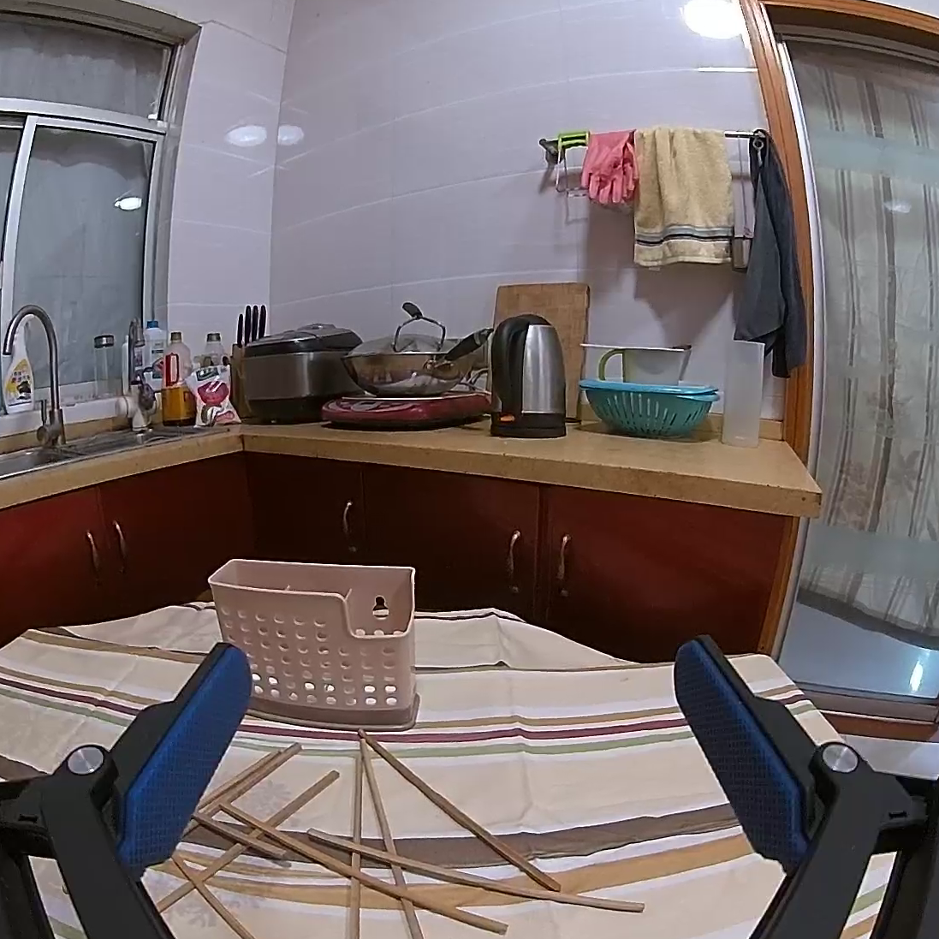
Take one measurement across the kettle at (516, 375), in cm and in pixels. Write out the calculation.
Real size ≈ 14.0 cm
Endpoints: (490, 376), (564, 375)
Size in pixels = √((564 − 490)² + (376 − 375)²) = 74 px
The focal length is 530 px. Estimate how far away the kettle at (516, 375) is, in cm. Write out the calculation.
Distance from the camera = focal length × real size / size in pixels = 530 × 14.0 / 74 = 100.3 cm
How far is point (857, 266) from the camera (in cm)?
103.7
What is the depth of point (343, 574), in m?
0.476
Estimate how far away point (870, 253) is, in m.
1.005
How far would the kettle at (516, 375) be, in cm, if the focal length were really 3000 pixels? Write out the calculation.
Distance from the camera = focal length × real size / size in pixels = 3000 × 14.0 / 74 = 567.6 cm
